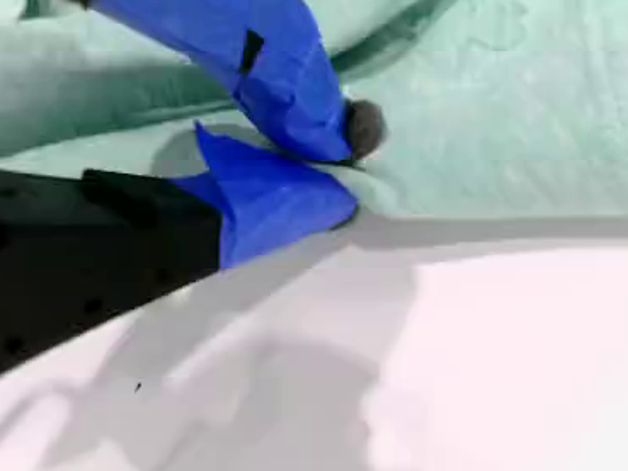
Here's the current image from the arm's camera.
pixel (293, 320) distance from lens: 15.1cm.
depth to pixel (254, 327): 15.5cm.
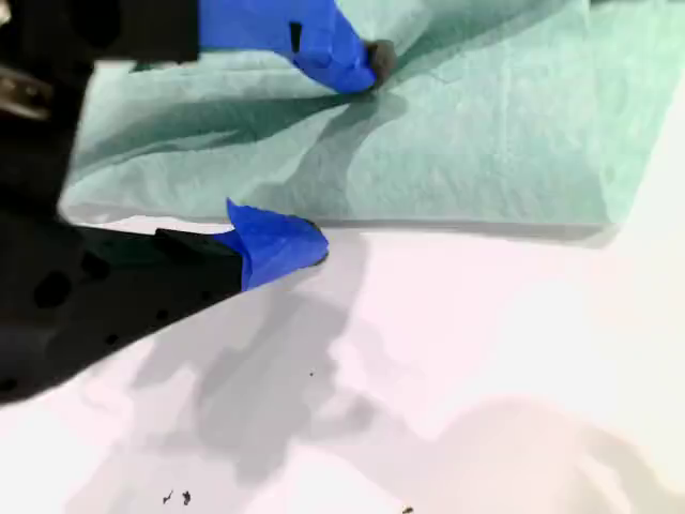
pixel (514, 293) distance from lens: 12.0cm.
depth to pixel (579, 286): 11.5cm.
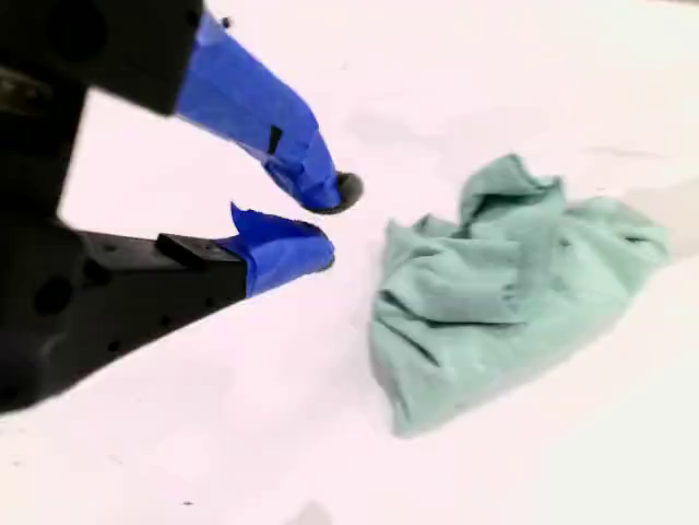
pixel (663, 140) distance from lens: 21.4cm.
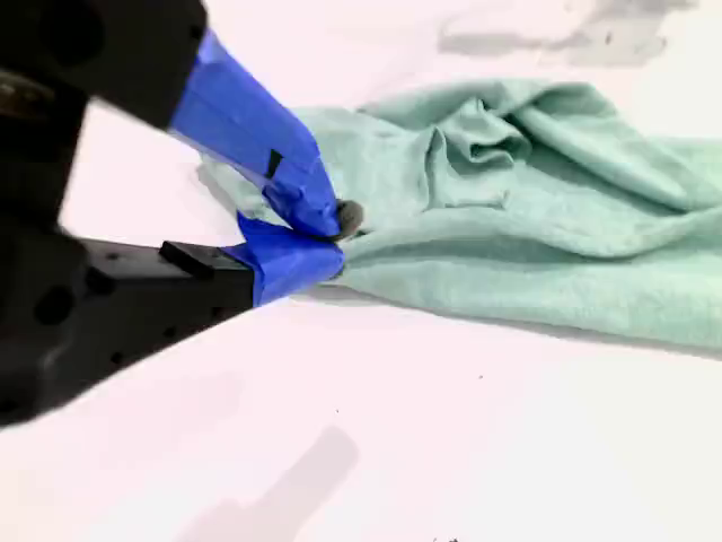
pixel (372, 174) distance from lens: 17.7cm.
